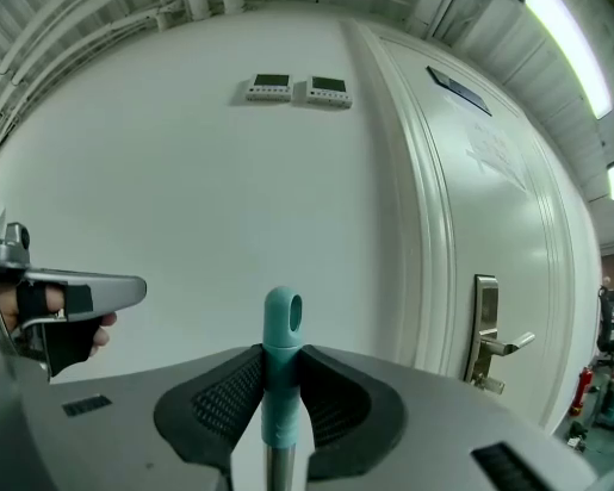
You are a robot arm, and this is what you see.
lens-to-surface at (312, 149) distance:
0.275 m
depth of the surface at (212, 194):
0.233 m
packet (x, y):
not visible
mop handle (x, y):
(279, 370)
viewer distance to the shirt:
not in view
